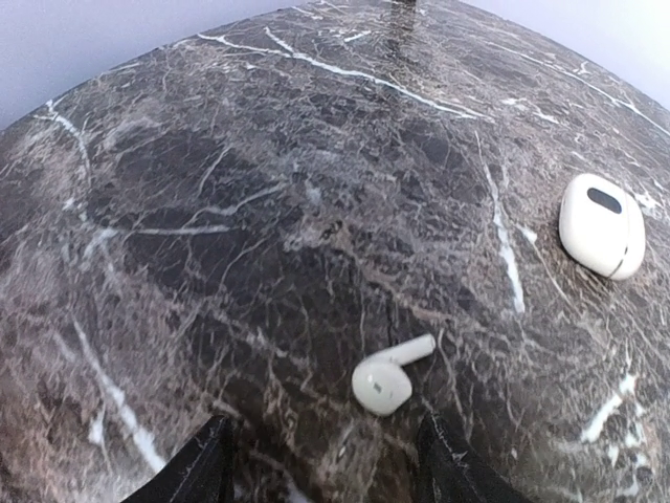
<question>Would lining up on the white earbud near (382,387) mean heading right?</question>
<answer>yep</answer>
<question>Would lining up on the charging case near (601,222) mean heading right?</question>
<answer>yep</answer>
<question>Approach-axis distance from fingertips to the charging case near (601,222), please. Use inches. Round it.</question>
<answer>Approximately 2 in.</answer>
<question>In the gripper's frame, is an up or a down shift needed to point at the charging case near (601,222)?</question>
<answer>Move the gripper up.</answer>
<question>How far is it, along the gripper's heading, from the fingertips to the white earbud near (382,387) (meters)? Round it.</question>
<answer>0.01 m ahead.</answer>
